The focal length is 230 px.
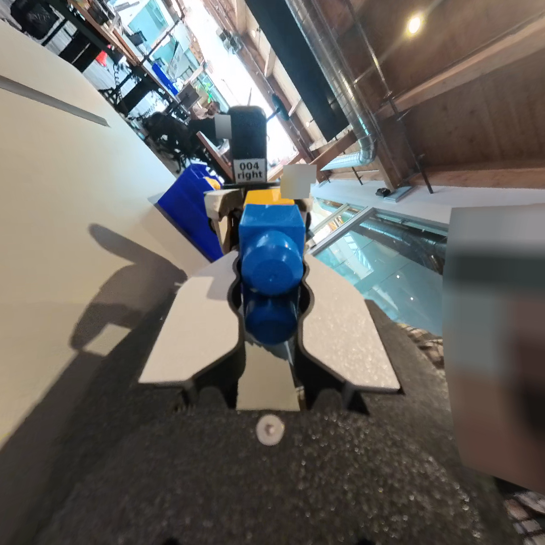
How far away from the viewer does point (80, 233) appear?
0.741 ft

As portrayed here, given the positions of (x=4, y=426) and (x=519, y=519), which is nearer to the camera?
(x=4, y=426)

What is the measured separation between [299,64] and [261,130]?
4.409m

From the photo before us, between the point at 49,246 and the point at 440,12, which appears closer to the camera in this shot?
the point at 49,246

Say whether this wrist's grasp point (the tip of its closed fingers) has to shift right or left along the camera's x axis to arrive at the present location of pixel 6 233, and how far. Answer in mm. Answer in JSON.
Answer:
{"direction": "left", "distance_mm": 194}

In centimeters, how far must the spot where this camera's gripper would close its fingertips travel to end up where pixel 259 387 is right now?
24.7

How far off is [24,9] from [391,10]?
11.990 feet

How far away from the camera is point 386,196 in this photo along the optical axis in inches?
165.62

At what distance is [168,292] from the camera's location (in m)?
0.285

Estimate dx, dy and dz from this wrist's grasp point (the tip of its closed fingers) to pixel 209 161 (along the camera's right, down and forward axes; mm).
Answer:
(-499, -871, 1664)

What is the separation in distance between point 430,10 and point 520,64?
1051 mm

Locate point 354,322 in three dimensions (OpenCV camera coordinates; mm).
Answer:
(29, 18, 82)

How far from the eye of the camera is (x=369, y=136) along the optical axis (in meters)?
3.445

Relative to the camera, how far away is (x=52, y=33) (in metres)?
2.334

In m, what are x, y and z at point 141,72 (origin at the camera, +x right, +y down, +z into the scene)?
(-1.512, -2.300, 2.634)

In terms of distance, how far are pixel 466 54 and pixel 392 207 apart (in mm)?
1885

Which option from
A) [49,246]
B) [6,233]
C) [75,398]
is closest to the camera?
[75,398]

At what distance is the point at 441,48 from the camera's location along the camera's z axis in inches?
98.50

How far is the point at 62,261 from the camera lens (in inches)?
7.49

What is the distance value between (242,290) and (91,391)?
0.068 metres

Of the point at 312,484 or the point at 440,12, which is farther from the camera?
the point at 440,12

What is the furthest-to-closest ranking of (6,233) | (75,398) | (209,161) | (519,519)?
(209,161), (519,519), (6,233), (75,398)

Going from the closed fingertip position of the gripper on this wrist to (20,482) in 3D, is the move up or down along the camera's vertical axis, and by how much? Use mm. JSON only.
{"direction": "down", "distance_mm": 104}

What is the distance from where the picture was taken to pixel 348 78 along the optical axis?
10.453 feet

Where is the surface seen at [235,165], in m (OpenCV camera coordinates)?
(-0.045, -0.132, 0.283)

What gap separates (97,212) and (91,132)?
237mm

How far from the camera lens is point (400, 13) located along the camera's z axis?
8.528 ft
